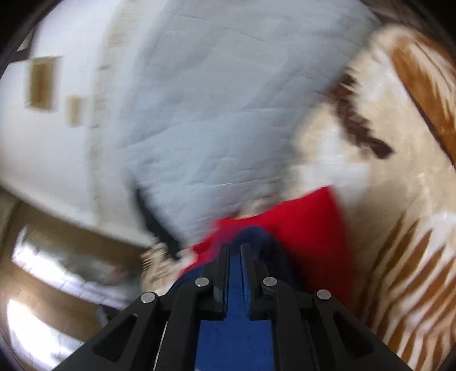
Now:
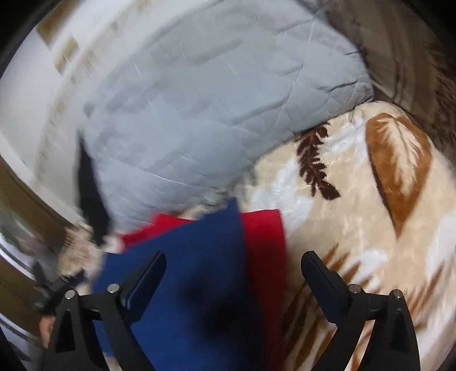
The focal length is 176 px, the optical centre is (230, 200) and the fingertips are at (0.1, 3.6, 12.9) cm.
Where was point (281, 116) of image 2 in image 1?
[300, 80]
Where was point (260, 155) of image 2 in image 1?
[293, 129]
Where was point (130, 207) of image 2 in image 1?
[192, 219]
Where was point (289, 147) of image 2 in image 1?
[320, 110]
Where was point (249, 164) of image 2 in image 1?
[287, 143]
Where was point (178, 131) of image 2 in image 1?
[208, 136]
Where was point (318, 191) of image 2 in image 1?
[369, 151]
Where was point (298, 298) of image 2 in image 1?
[370, 284]
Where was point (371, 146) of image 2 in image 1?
[407, 82]
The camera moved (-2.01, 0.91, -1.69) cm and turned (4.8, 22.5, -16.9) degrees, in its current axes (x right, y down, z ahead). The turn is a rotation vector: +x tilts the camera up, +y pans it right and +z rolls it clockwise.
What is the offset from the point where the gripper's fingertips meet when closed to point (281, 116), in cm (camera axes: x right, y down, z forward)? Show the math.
In image 1: (300, 80)
Lens distortion: too large to triangulate
Depth ≈ 22.6 cm
Right of the camera ≈ 7.3 cm
Down from the camera ≈ -12.2 cm
Offset = (right, down, depth) - fingertips = (7.3, -12.2, 22.6) - (0.1, 3.6, 12.9) = (7.2, -15.8, 9.7) cm
Between the fingers? no
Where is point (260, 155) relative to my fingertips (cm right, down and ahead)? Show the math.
In image 1: (293, 129)
Lens distortion: too large to triangulate
Depth ≈ 25.2 cm
Right of the camera ≈ 4.4 cm
Down from the camera ≈ -6.7 cm
Offset = (right, down, depth) - fingertips = (4.4, -6.7, 25.2) - (0.1, 3.6, 12.9) = (4.3, -10.3, 12.3) cm
Between the fingers? no
